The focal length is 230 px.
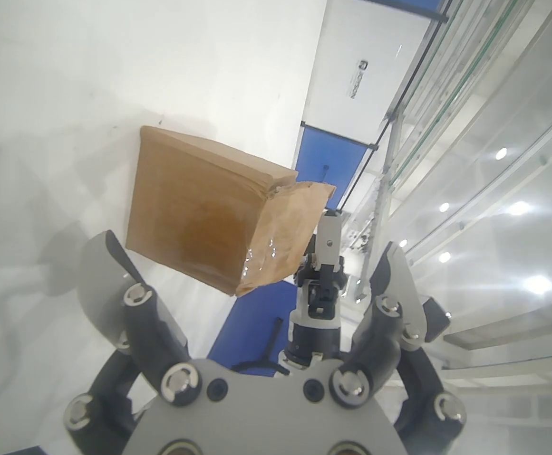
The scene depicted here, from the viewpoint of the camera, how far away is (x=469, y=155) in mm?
4823

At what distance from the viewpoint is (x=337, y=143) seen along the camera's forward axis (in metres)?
3.272

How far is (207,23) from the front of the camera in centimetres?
14.0

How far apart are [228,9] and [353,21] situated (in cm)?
294.6

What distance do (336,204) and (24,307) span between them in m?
4.242

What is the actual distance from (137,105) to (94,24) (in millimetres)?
39

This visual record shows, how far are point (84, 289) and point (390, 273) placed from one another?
12.6 cm

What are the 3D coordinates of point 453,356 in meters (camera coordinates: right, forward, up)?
(4.098, 5.031, -2.967)

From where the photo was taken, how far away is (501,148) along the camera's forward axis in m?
4.181

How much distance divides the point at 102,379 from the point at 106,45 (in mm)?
131

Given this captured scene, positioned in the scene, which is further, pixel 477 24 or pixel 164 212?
pixel 477 24

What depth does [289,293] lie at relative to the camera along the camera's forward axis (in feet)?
2.529

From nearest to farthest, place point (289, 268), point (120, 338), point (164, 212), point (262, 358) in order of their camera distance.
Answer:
1. point (120, 338)
2. point (164, 212)
3. point (289, 268)
4. point (262, 358)

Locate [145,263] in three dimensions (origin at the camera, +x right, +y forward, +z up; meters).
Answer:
(-0.104, 0.175, -0.029)

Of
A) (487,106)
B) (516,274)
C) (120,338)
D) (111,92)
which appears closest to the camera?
(120,338)

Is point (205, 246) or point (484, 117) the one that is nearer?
point (205, 246)

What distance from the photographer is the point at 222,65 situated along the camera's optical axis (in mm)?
173

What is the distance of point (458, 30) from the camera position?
3.785m

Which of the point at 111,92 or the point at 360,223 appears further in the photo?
the point at 360,223

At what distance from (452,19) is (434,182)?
10.639ft

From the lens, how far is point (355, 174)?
3.529m

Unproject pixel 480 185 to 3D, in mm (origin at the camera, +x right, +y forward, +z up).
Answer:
(4072, 4455, 827)

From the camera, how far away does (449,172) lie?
5.259 metres
